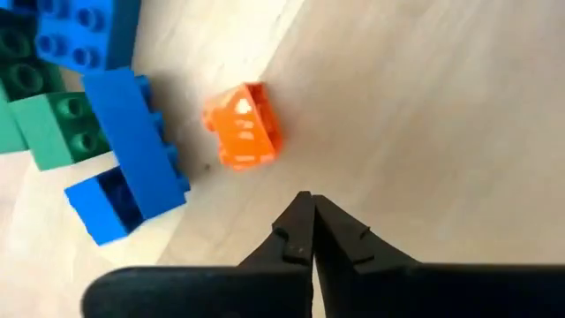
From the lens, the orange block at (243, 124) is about 12 cm away.
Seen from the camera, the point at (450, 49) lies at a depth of 12 cm.
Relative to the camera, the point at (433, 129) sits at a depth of 13 cm.
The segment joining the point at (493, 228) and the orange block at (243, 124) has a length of 13 cm.
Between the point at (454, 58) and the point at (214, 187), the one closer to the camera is the point at (454, 58).
